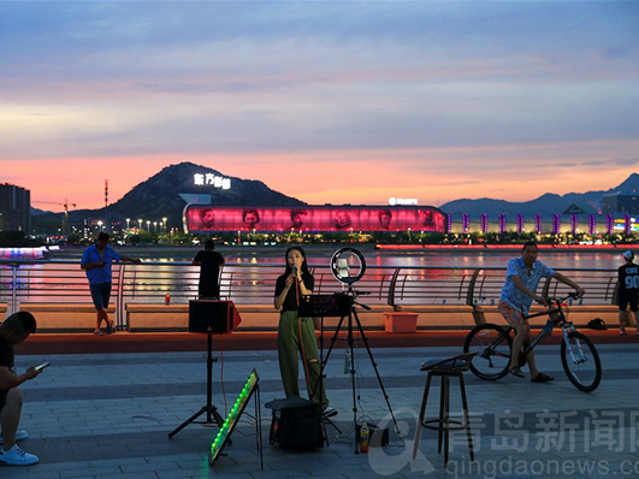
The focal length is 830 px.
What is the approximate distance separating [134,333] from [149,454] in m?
10.3

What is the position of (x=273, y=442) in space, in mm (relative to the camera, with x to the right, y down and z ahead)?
(-435, 1927, 7871)

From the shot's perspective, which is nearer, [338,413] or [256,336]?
[338,413]

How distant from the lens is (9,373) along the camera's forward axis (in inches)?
274

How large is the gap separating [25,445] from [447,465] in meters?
3.88

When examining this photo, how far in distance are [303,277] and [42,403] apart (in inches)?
142

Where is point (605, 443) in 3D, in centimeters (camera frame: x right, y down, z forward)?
(279, 199, 810)

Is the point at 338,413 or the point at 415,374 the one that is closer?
the point at 338,413

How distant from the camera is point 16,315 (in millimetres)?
6929

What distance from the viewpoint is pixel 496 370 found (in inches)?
467

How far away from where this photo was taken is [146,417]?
29.7 feet

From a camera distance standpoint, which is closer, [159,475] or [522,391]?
[159,475]

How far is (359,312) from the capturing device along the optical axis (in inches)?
748

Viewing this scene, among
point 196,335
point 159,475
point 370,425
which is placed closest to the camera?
point 159,475

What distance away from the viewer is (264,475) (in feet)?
22.5

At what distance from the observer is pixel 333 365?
1330cm

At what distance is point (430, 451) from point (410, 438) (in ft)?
1.76

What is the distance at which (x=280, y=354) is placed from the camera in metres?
8.76

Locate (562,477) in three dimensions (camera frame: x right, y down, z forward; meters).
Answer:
(2.05, 2.00, 7.00)

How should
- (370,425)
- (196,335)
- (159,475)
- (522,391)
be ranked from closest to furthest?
1. (159,475)
2. (370,425)
3. (522,391)
4. (196,335)

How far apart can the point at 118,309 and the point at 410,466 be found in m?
11.9

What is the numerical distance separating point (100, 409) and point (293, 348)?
2447 mm

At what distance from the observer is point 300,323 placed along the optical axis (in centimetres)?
862
